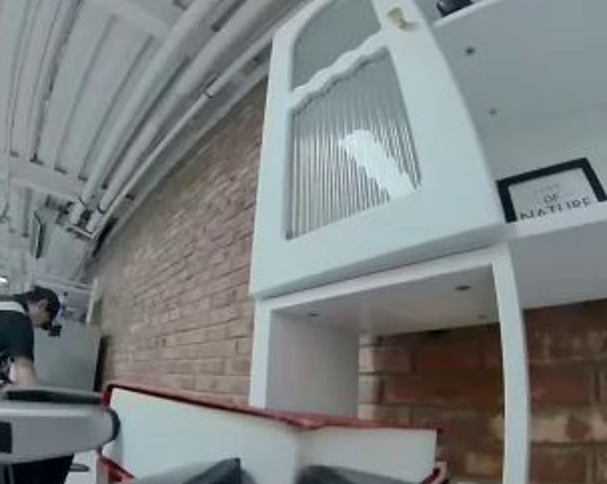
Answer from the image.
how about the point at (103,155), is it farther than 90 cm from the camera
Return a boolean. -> true
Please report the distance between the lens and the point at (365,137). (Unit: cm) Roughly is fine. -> about 36 cm
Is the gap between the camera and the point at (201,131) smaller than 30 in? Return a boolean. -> false
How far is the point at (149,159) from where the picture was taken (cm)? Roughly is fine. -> about 184 cm
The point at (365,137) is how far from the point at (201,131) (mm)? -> about 1647 mm
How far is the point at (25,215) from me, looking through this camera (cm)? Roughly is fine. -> about 280 cm
